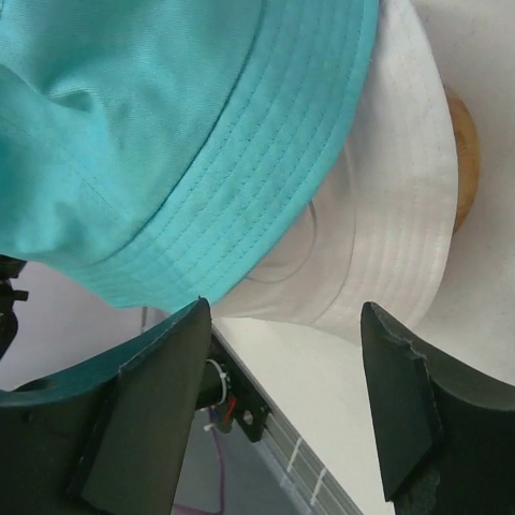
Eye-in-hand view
**Where should a robot be, right or left of the teal hat at x=146, y=140, to pull it away from the side edge of the picture it's nearest?**
right

**If the camera image were flipped horizontally, on which side of the teal hat at x=146, y=140 would the brim at x=270, y=150 appear, left or right?**
left

